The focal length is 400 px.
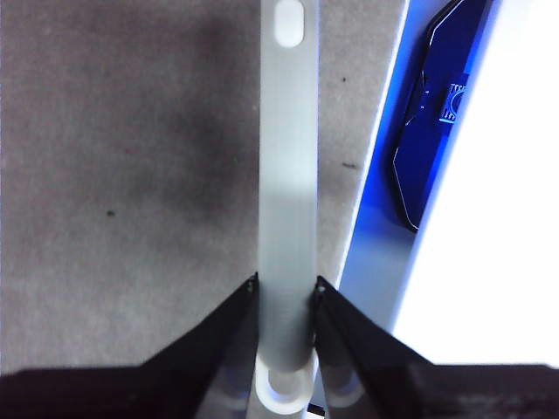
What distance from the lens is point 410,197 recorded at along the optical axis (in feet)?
2.77

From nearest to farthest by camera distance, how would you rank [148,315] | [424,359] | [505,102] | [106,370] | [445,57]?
[106,370] < [424,359] < [505,102] < [148,315] < [445,57]

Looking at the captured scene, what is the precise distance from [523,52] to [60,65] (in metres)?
0.27

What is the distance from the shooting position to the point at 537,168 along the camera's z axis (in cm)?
21.3

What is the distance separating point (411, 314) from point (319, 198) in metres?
0.09

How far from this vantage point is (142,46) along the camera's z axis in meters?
0.24

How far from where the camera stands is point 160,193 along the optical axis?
0.823 ft

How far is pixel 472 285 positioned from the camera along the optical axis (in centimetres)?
22.9

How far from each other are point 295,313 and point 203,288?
151 mm

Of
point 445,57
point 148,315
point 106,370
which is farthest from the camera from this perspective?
point 445,57

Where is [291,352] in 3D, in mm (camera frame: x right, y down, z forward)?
(2, 42, 117)

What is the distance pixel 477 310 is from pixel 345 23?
17.8 cm

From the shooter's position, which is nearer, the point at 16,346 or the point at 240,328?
the point at 240,328

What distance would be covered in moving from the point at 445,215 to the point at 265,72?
156 millimetres

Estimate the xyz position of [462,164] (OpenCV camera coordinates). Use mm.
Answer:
(98, -25, 220)

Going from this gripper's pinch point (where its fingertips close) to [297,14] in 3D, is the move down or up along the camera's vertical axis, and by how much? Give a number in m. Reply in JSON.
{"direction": "up", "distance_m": 0.081}

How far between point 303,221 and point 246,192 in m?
0.13

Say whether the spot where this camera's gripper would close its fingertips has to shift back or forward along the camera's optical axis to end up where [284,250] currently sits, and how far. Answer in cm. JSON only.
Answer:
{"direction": "back", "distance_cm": 1.8}

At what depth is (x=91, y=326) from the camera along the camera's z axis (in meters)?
0.28

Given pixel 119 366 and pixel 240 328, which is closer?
pixel 240 328

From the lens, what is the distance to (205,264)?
9.93 inches

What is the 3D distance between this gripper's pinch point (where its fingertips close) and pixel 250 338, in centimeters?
2.4

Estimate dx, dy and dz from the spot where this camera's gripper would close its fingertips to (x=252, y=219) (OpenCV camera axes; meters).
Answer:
(-0.020, -0.021, 0.108)

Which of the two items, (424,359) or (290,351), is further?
(290,351)

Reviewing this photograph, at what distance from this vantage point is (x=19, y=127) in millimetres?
264

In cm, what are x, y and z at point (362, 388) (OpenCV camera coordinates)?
(1.5, 3.6, 7.9)

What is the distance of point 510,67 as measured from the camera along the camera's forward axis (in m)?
0.21
